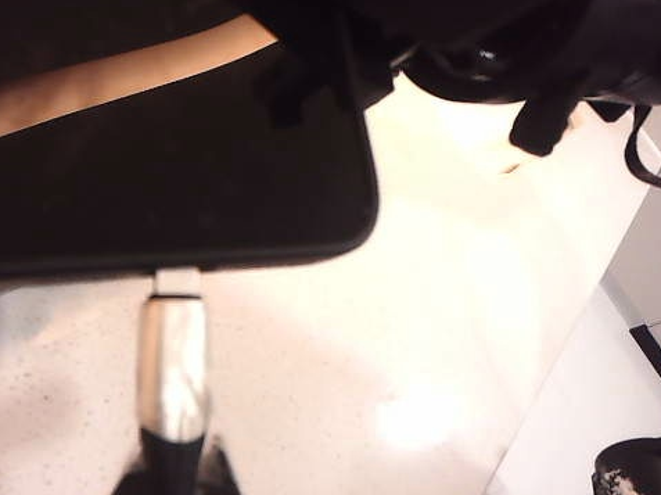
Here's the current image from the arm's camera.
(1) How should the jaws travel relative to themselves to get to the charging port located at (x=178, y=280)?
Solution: Left by 0.000 m, then up by 0.026 m, then forward by 0.010 m
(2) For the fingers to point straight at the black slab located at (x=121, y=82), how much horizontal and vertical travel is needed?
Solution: Left by 0.009 m, then up by 0.050 m
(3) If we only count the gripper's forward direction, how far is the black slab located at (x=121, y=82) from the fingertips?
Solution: 0.027 m
